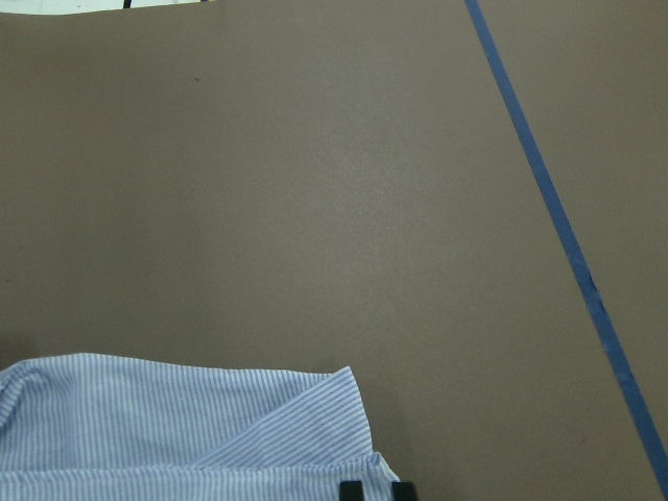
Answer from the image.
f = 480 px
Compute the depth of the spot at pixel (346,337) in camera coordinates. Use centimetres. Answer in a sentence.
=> The depth of the spot at pixel (346,337) is 26.2 cm.
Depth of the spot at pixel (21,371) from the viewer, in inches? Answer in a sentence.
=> The z-distance from the camera to the spot at pixel (21,371) is 9.8 in.
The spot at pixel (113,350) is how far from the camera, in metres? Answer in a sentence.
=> From where the picture was taken, the spot at pixel (113,350) is about 0.255 m away.
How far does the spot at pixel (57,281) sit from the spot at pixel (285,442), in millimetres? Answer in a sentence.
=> The spot at pixel (285,442) and the spot at pixel (57,281) are 156 mm apart.
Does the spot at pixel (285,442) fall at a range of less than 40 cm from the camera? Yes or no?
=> yes
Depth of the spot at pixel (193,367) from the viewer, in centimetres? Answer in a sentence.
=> From the viewpoint of this photo, the spot at pixel (193,367) is 25.1 cm away.
